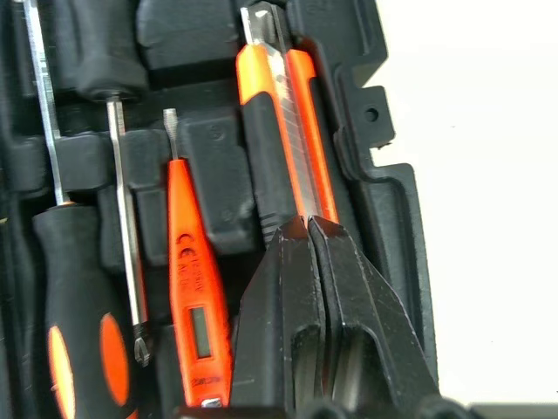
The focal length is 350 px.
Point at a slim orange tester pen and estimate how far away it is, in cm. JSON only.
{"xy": [187, 263], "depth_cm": 11.5}
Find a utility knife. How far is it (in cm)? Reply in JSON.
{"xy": [279, 131], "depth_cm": 11.6}
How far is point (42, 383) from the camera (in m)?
0.112
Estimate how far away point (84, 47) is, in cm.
11.9
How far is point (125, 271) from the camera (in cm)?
11.9
